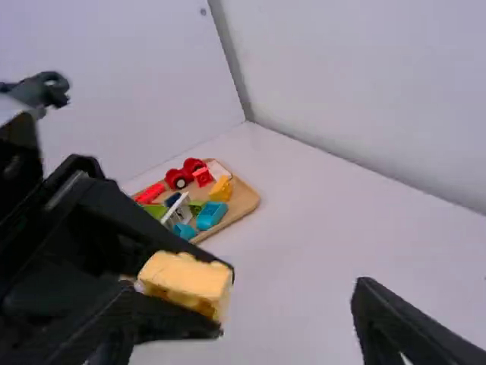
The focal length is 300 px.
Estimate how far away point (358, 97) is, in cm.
49.9
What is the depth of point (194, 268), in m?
0.122
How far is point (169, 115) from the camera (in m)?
0.788
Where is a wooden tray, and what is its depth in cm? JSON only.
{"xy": [244, 201], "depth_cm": 54.7}
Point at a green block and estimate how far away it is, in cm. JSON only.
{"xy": [159, 211], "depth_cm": 53.1}
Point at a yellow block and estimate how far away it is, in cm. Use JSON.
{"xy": [194, 284], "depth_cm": 11.7}
